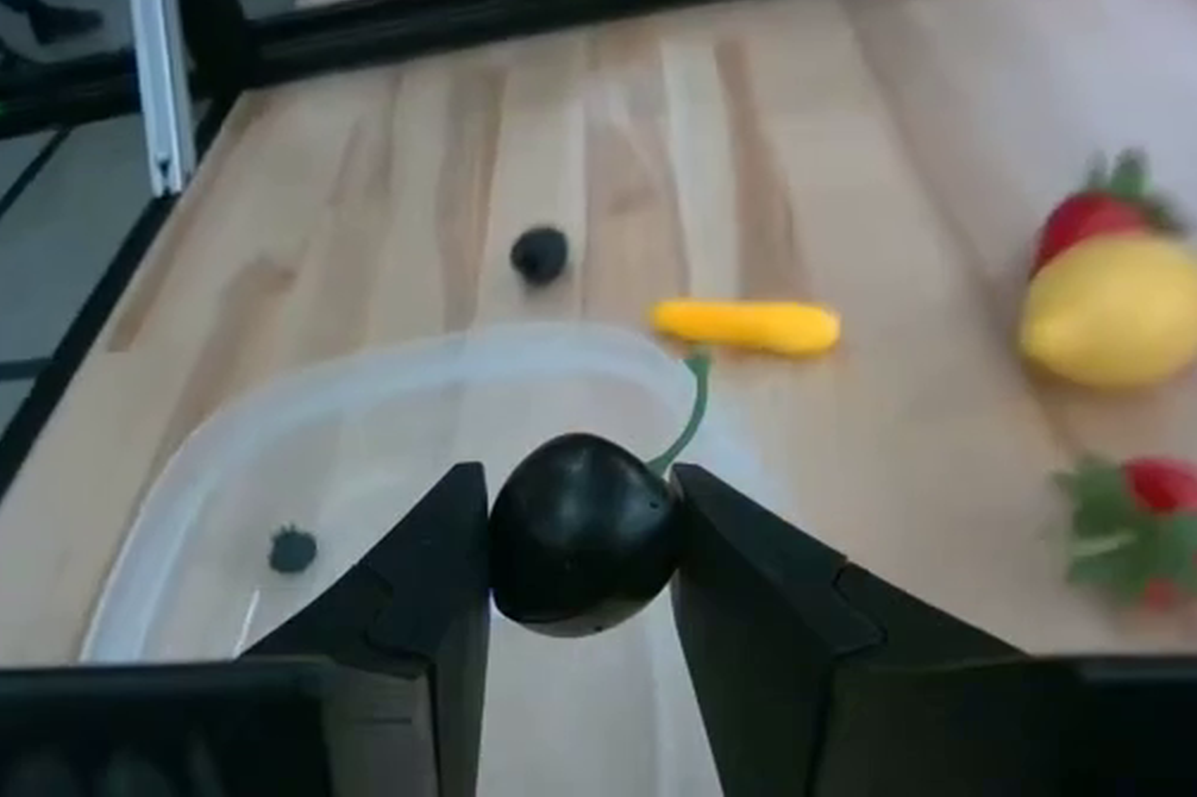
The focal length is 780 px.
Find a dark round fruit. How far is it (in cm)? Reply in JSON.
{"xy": [581, 531], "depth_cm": 9.3}
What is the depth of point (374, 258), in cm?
35.8
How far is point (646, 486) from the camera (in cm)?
9.6
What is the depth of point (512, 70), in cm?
45.3
